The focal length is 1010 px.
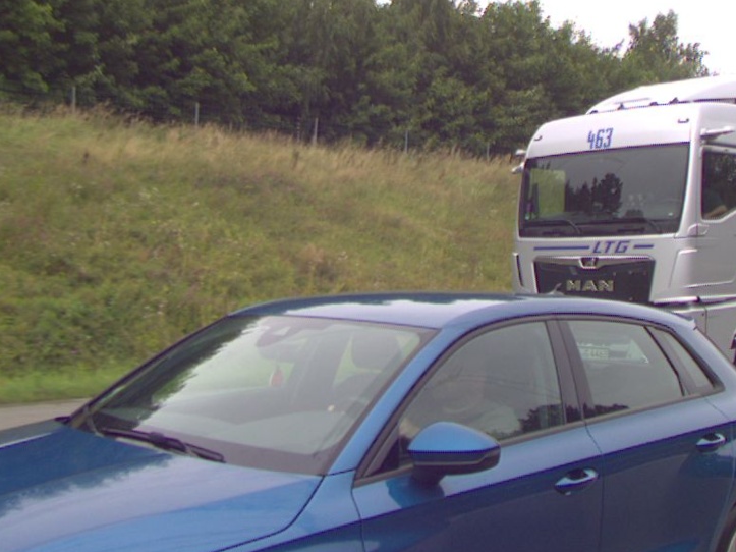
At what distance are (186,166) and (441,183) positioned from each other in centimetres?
1068

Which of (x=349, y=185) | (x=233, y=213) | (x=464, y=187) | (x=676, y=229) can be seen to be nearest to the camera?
(x=676, y=229)

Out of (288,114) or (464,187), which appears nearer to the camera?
(464,187)

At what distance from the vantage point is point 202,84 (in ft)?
132

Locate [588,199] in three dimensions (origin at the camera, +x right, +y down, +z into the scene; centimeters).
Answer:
(286, -96, 1335)

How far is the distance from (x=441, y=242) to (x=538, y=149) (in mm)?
15401

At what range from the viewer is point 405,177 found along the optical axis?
3391cm

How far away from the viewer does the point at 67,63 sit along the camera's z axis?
118 feet

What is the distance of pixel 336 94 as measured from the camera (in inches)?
1963

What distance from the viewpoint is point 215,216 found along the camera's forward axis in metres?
24.4

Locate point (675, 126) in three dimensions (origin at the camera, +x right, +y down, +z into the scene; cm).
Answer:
(336, -158, 1132)

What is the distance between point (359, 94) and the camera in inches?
1982

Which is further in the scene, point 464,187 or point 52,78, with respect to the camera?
point 52,78

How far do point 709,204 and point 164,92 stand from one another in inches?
1240

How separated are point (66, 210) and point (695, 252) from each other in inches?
525

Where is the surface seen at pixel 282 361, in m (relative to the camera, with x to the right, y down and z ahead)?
(-0.37, 0.35, 4.30)

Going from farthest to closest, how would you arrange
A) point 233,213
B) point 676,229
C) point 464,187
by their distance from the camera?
1. point 464,187
2. point 233,213
3. point 676,229

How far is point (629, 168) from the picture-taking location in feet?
45.4

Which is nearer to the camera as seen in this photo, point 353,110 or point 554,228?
point 554,228

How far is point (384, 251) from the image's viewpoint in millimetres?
26231

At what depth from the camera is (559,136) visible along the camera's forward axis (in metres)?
12.5

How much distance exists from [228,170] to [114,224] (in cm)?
657

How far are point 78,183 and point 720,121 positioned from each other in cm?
1536
